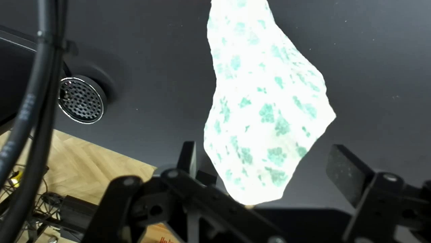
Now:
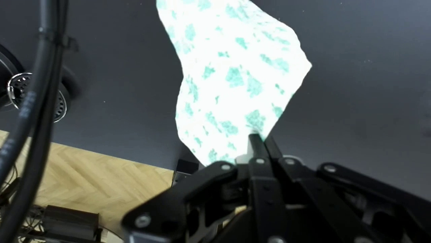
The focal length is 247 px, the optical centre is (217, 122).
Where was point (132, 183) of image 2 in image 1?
hidden
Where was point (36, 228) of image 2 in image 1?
[53, 215]
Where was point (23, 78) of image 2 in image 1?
[69, 82]
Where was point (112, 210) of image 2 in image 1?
hidden
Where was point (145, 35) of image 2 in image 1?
[183, 53]
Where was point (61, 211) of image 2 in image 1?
[78, 202]
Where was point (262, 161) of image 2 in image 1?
on the gripper
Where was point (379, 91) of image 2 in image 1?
[406, 127]
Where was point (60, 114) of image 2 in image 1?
[96, 116]
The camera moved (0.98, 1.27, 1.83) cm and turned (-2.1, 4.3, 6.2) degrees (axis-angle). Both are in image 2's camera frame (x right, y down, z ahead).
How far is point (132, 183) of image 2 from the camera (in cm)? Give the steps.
Same point in image 1: hidden, so can't triangulate
Estimated depth ≈ 164.4 cm
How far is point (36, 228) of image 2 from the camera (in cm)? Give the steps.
Same point in image 1: (53, 215)
Lens distortion: small
Corrected for the turn = (53, 215) rotated by (2.1, -4.3, -6.2) degrees = (39, 228)
Shift in x = 39 − 36 = 3 px, too small to triangulate
Estimated depth ≈ 176.7 cm
